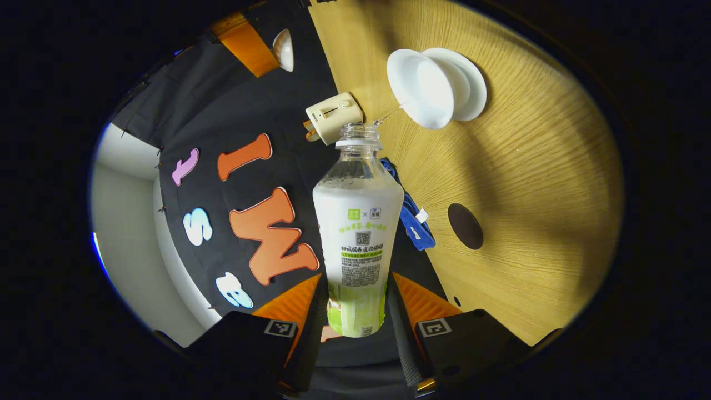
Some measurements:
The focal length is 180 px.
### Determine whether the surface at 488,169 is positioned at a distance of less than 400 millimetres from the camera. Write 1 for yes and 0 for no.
1

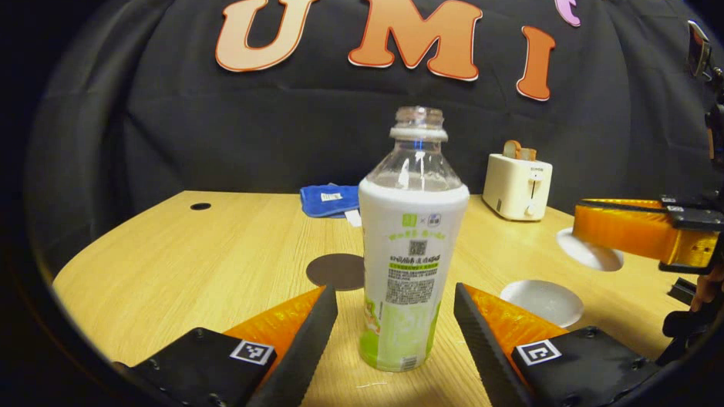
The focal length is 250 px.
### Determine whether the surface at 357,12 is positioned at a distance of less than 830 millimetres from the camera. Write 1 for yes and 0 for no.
1

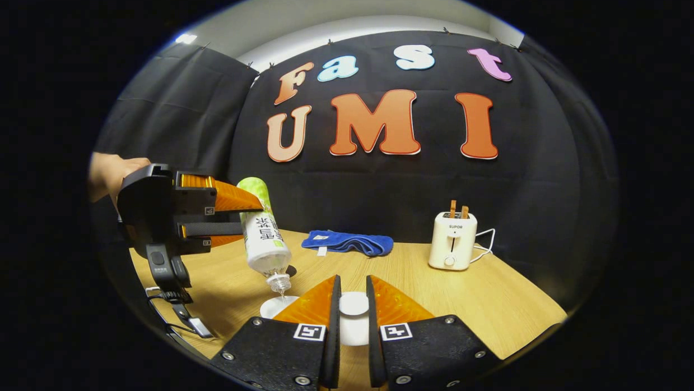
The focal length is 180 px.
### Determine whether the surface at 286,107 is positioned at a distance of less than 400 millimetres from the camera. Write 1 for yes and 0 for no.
0

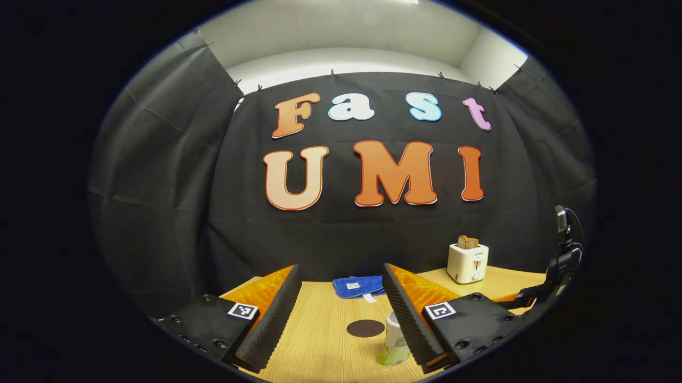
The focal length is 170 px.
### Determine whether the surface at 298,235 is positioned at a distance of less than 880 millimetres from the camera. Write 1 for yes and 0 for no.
1

